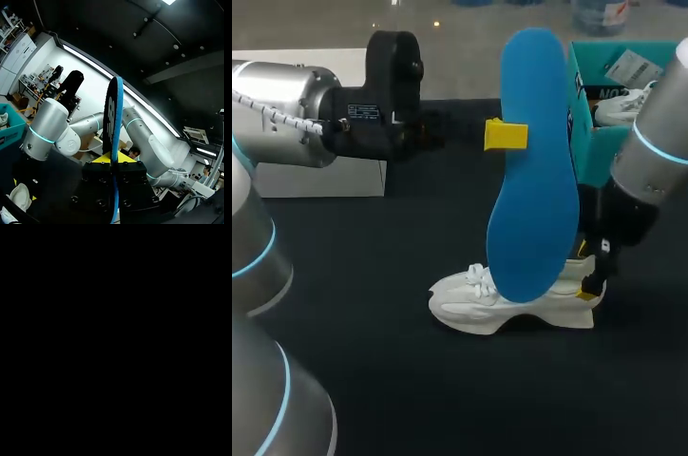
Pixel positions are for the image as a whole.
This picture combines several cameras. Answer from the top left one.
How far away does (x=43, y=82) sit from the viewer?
2.656 m

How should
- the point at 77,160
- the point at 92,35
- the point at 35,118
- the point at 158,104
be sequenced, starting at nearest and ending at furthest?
the point at 35,118 → the point at 77,160 → the point at 92,35 → the point at 158,104

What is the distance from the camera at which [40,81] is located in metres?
2.601

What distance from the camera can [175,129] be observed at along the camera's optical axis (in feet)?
11.731

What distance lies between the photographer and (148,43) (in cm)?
182.7

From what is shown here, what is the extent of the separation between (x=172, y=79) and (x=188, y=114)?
1.869 m

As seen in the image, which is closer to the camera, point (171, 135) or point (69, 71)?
point (69, 71)

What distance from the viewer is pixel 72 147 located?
0.334 metres

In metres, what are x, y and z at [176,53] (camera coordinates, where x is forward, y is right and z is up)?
(1.540, 1.408, 1.309)

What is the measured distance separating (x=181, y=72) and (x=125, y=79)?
5.941ft

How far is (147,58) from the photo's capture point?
7.688 feet

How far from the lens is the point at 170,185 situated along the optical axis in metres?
0.328

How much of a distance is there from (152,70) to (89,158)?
3433mm

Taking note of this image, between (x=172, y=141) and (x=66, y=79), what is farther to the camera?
(x=172, y=141)

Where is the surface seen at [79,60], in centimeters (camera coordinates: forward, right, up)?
(306.7, -115.8, 187.3)

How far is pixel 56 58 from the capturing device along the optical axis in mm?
2815

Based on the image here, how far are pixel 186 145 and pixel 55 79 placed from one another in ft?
20.887

